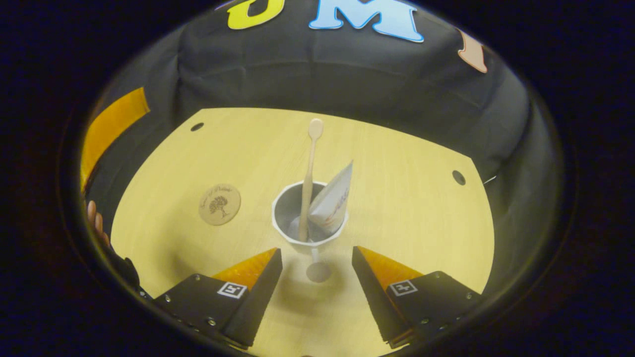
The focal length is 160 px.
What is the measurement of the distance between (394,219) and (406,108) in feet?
1.37

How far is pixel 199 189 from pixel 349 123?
1.410ft

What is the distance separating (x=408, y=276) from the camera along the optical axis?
77 millimetres

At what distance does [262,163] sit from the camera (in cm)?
31.8

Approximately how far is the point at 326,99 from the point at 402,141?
303mm

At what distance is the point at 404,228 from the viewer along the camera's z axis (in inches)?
9.25

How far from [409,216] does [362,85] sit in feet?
1.47

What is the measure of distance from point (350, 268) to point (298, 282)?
80 millimetres

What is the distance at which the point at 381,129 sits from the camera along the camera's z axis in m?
0.41

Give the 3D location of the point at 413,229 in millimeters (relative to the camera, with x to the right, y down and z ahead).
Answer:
(168, 94, 233)

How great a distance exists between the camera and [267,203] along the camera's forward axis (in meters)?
0.26

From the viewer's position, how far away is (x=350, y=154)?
341mm

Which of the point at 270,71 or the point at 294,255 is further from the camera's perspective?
the point at 270,71

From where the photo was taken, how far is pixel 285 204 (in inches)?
7.30

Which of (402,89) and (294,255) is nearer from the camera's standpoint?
(294,255)

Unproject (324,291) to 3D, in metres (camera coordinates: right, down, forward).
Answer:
(0.008, 0.175, 0.176)

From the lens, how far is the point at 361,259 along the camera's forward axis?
12.5 cm

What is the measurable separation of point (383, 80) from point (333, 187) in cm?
48.1

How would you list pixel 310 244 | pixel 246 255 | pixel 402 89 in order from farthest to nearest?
pixel 402 89 > pixel 246 255 > pixel 310 244

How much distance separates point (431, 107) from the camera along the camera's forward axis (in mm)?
366

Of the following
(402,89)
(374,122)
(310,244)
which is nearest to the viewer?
(310,244)

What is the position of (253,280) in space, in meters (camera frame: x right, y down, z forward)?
(-0.043, 0.074, 0.080)

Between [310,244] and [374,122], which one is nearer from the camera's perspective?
[310,244]
